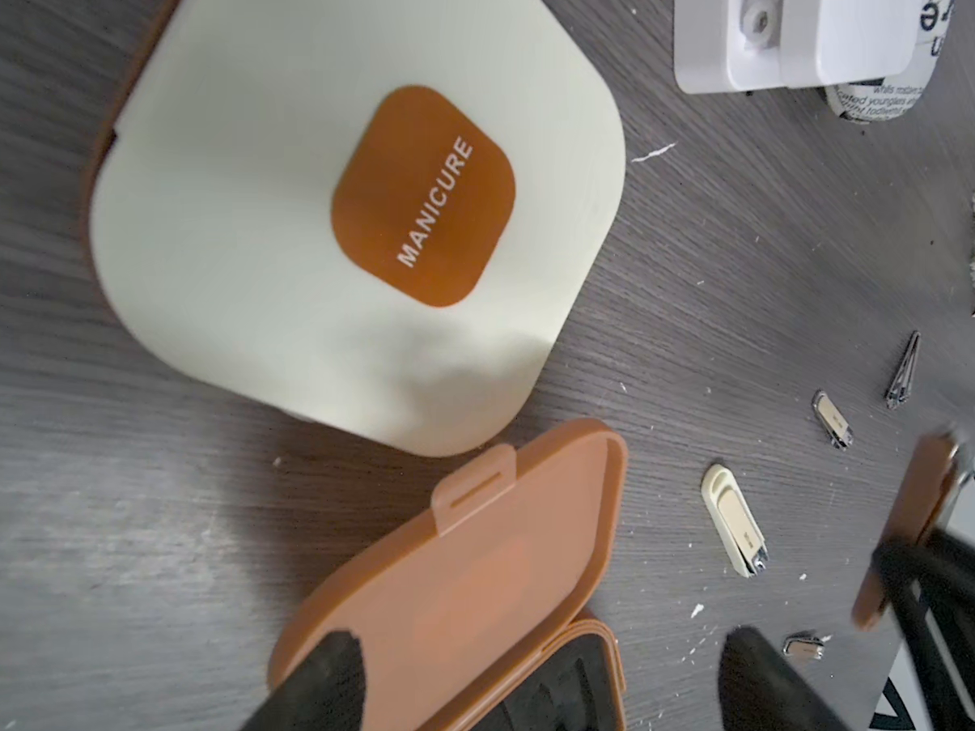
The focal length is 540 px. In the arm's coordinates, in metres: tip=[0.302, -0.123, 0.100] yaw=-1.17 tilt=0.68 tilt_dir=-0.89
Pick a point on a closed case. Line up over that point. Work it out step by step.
Closed case: at (279, 140)
Spot straight below the gripper: (417, 541)
Error right in the image: about -0.017 m
Error up in the image: about 0.082 m
Image right, in the arm's axes = (cos(yaw), sin(yaw)) = (cos(-1.17), sin(-1.17)) = (0.390, -0.921)
Image up, in the arm's axes = (-sin(yaw), cos(yaw)) = (0.921, 0.390)
Move = error right * image right + error up * image up = -0.017 * (0.390, -0.921) + 0.082 * (0.921, 0.390) = (0.069, 0.048) m
New position = tip + move = (0.302, -0.123) + (0.069, 0.048) = (0.371, -0.075) m
Length of the move = sqrt(0.069^2 + 0.048^2) = 0.084 m
Lined up before moving (within 0.02 m)? 0.084 >= 0.02, so no
